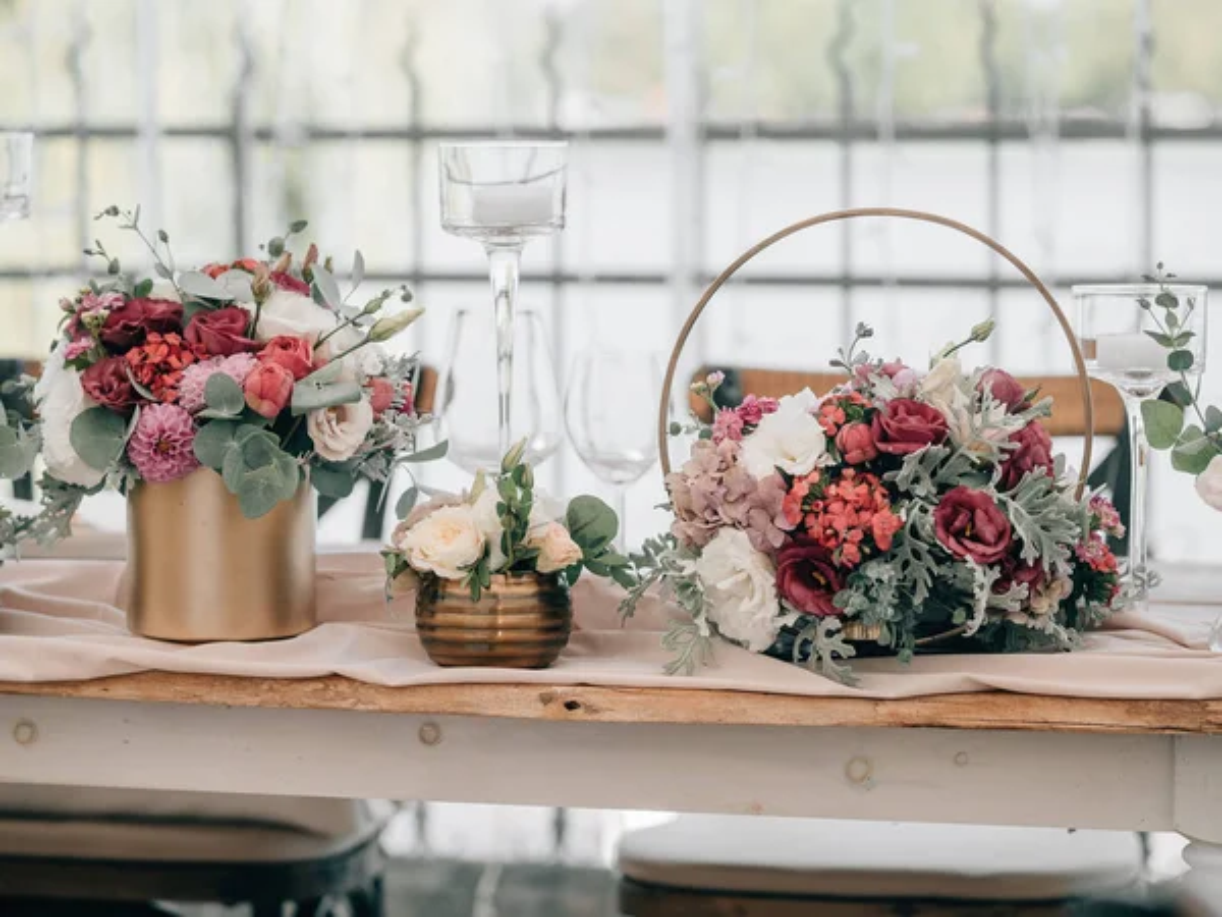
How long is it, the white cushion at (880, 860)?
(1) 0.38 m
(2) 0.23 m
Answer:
(1) 0.38 m
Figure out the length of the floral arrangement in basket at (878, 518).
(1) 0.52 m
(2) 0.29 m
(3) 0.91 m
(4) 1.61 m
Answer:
(2) 0.29 m
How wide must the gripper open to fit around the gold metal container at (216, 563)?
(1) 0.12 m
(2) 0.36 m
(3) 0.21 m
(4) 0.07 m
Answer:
(1) 0.12 m
